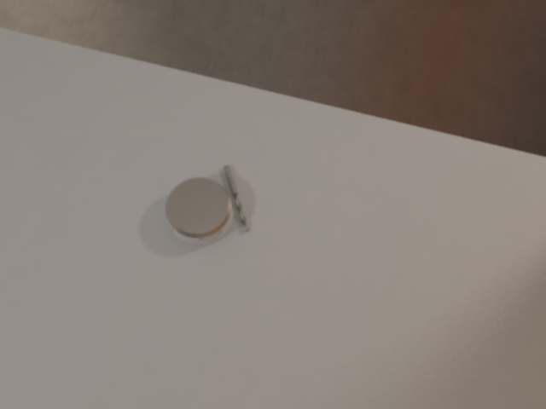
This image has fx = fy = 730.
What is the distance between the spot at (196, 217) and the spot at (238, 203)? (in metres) 0.067
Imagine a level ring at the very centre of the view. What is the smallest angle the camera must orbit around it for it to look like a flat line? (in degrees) 66
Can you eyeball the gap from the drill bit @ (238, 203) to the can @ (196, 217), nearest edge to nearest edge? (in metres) 0.005
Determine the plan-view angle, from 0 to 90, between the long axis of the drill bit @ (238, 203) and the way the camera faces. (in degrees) 17
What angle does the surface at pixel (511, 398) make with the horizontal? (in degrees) 0
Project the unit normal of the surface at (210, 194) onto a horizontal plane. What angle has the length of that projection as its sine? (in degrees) 0
